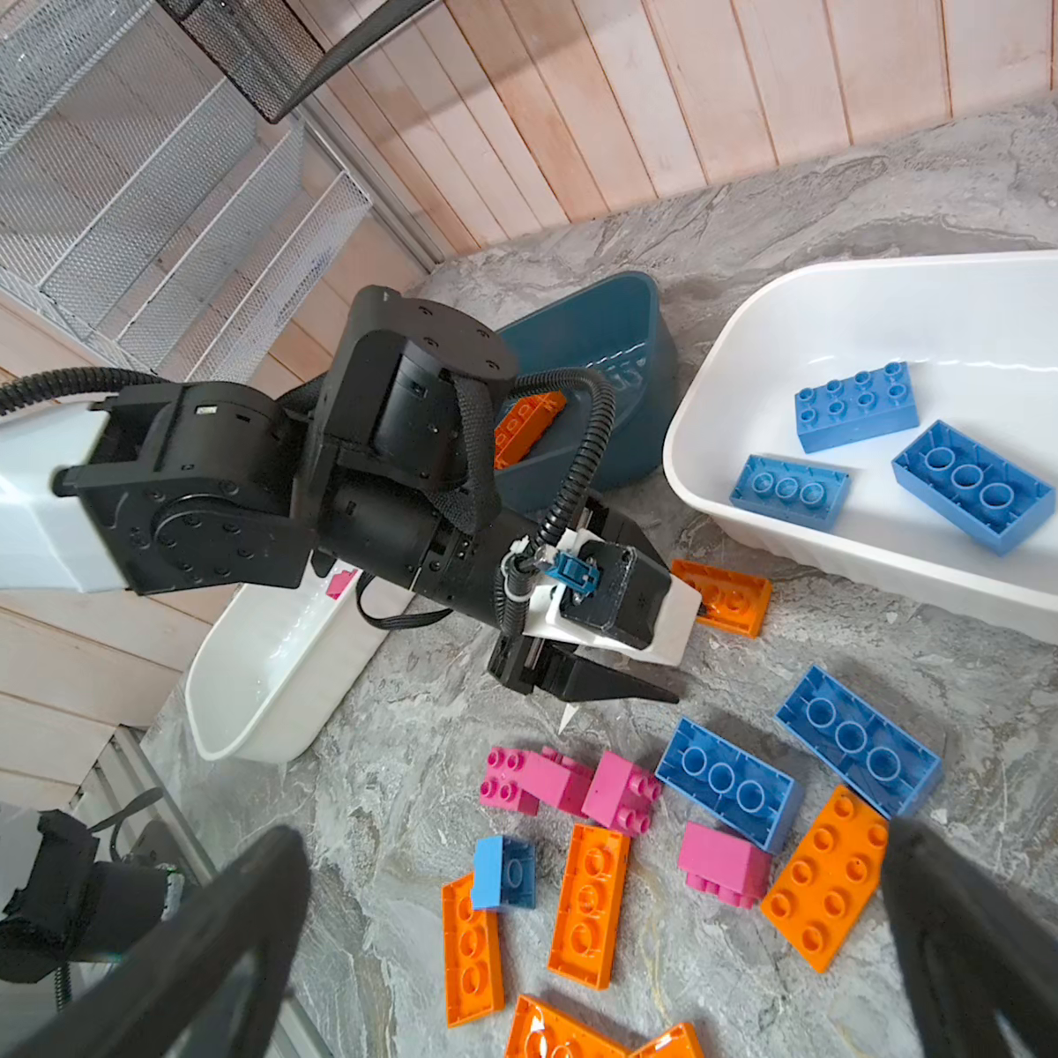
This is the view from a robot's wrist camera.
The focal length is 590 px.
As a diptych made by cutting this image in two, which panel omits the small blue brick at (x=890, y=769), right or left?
Left
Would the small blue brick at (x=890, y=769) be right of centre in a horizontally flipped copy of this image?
No
